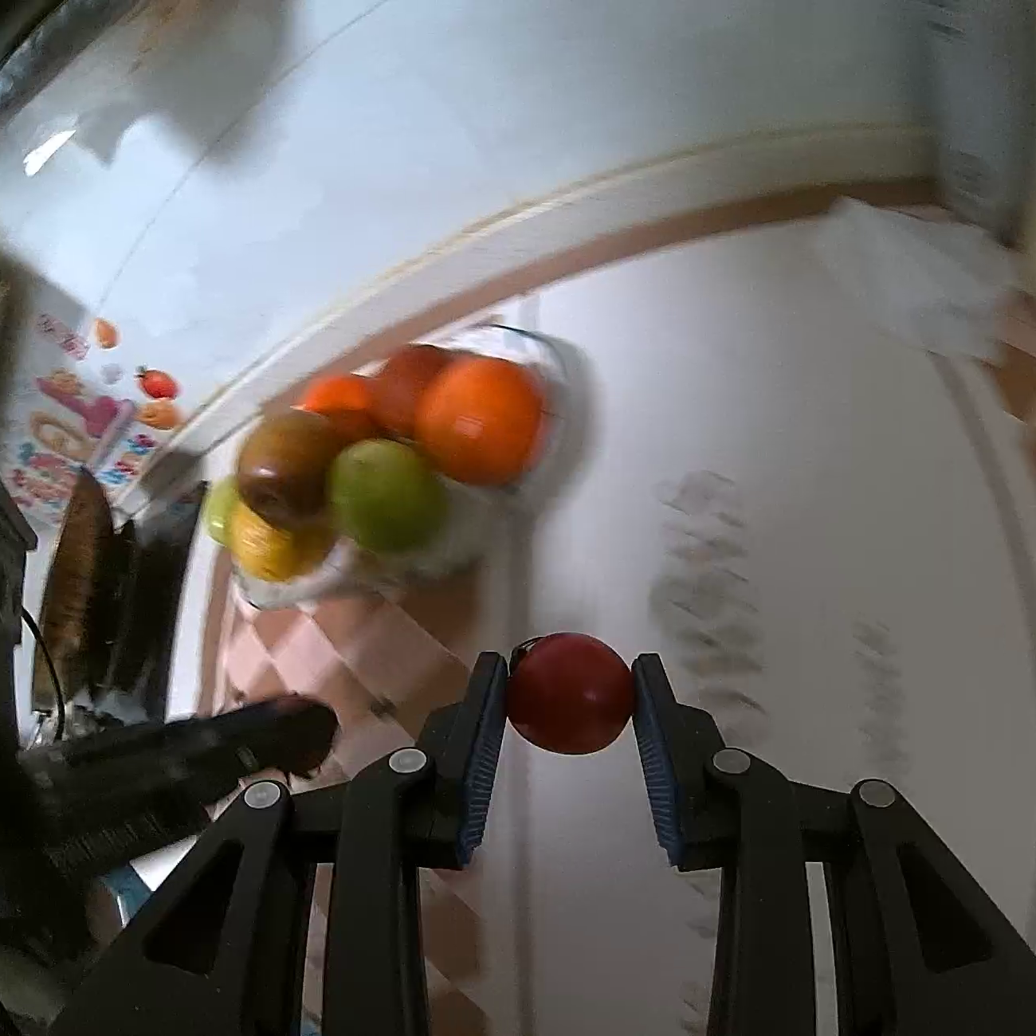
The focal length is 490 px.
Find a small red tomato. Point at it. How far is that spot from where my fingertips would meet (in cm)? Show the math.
Where the fingertips would meet: at (573, 677), depth ≈ 12.9 cm
Small red tomato: at (568, 692), depth ≈ 10.9 cm
Ahead = object depth - fingertip depth = 10.9 - 12.9 = -2.0 cm
Right of the fingertips ≈ -0.1 cm
Down from the fingertips ≈ -0.2 cm
Distance = √(ahead² + right² + down²) = √((-2.0)² + (-0.1)² + (-0.2)²) = 2.0 cm
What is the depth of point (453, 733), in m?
0.08
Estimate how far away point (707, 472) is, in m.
0.21
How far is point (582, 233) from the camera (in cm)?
29.8
